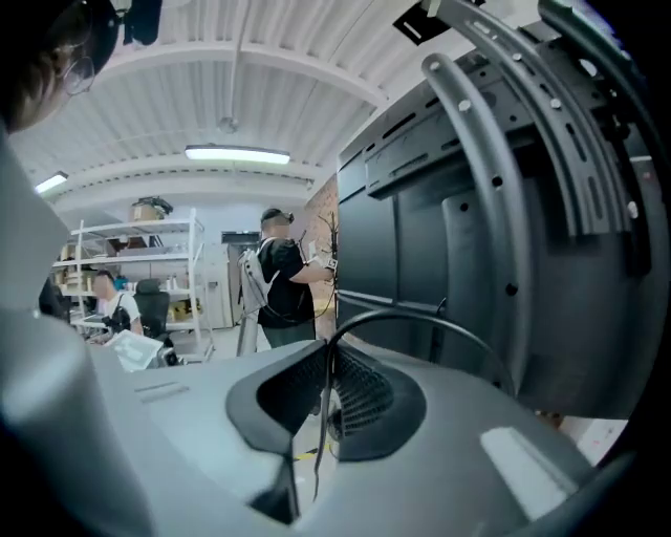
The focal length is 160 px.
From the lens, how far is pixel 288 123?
138.4cm

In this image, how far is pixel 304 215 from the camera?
2.888 metres

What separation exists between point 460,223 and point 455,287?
0.099 meters

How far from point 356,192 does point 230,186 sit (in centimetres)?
249.5

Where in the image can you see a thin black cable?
(419, 317)

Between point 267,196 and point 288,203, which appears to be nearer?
point 267,196

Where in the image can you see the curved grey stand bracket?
(504, 189)

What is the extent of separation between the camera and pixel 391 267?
1.154ft

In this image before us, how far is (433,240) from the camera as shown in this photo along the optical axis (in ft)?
0.870

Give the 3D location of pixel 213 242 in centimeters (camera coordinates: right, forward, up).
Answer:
(-260.4, 290.2, 48.4)

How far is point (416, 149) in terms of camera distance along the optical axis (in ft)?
0.654

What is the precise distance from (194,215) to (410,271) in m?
2.173

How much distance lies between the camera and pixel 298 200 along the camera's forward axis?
8.765 feet

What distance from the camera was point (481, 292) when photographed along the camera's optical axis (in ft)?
0.568

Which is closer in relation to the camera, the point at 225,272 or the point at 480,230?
the point at 480,230

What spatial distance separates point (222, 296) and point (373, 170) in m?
3.426

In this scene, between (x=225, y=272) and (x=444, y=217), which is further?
(x=225, y=272)

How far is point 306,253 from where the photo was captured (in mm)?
2867

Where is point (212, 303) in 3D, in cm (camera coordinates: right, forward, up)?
(-239.5, 260.8, -75.0)
